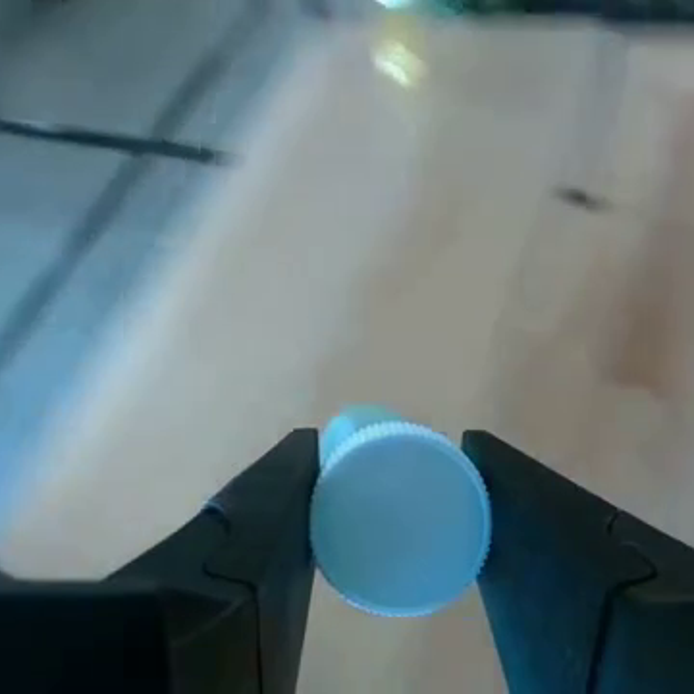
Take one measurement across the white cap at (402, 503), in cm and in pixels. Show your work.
Physical size ≈ 2.7 cm
Edge pixels: (388, 614), (413, 423)
Apparent size = √((413 - 388)² + (614 - 423)²) = 193 px
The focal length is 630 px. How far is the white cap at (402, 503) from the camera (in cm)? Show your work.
Distance = focal length × physical size / apparent size = 630 × 2.7 / 193 = 8.8 cm
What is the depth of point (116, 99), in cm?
227.8
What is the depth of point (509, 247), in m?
0.43
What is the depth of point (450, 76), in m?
0.50
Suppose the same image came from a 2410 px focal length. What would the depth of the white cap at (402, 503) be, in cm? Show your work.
Distance = focal length × physical size / apparent size = 2410 × 2.7 / 193 = 33.7 cm
